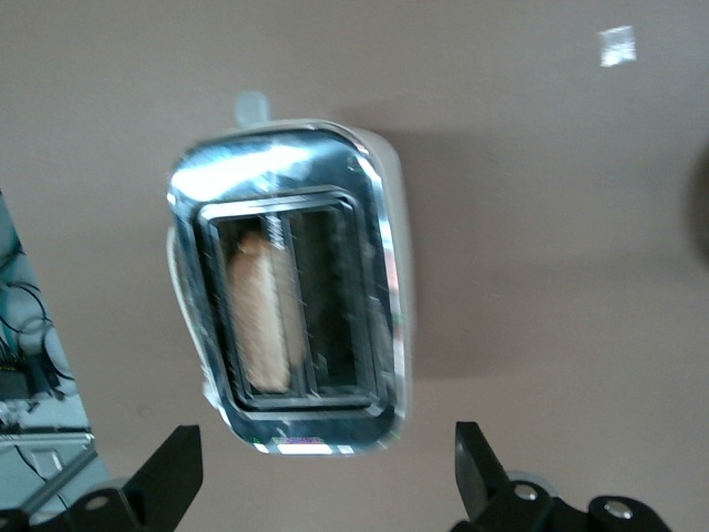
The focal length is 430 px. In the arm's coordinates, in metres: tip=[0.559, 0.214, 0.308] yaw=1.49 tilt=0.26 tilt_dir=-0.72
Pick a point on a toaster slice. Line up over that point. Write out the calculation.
Toaster slice: pixel (260, 316)
Going straight down, the gripper lands at: (374, 305)
Gap right in the image: about -0.074 m
Gap up in the image: about -0.005 m
Image right, in the arm's axes = (cos(yaw), sin(yaw)) = (cos(1.49), sin(1.49)) = (0.081, 0.997)
Image up, in the arm's axes = (-sin(yaw), cos(yaw)) = (-0.997, 0.081)
Move = gap right * image right + gap up * image up = -0.074 * (0.081, 0.997) + (-0.005) * (-0.997, 0.081) = (-0.001, -0.074) m
Goal = tip + move = (0.559, 0.214) + (-0.001, -0.074) = (0.558, 0.140) m
Distance to move = sqrt((-0.001)^2 + (-0.074)^2) = 0.074 m
Lined up before moving (within 0.02 m)? 0.074 >= 0.02, so no
